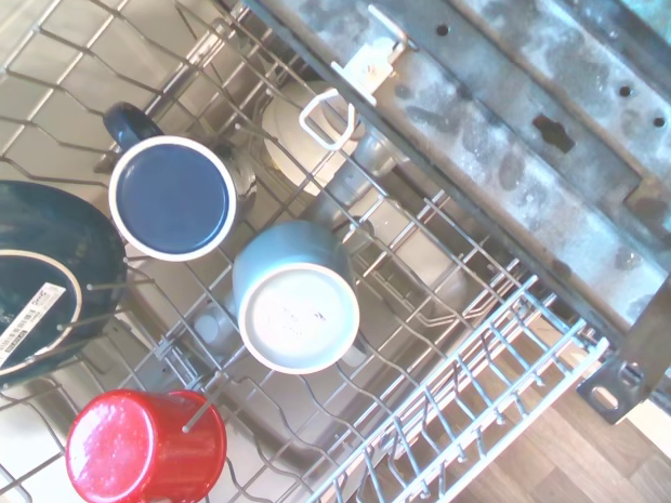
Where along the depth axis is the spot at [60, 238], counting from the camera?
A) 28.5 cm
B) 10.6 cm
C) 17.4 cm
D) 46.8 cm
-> D) 46.8 cm
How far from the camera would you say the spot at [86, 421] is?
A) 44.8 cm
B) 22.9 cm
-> A) 44.8 cm
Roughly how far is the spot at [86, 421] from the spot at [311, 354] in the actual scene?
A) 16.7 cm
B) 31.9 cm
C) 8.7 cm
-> A) 16.7 cm
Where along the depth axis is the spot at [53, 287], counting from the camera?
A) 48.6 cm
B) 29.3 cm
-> A) 48.6 cm
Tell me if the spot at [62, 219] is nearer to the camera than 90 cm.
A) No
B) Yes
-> B) Yes
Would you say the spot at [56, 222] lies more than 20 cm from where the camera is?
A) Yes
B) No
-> A) Yes
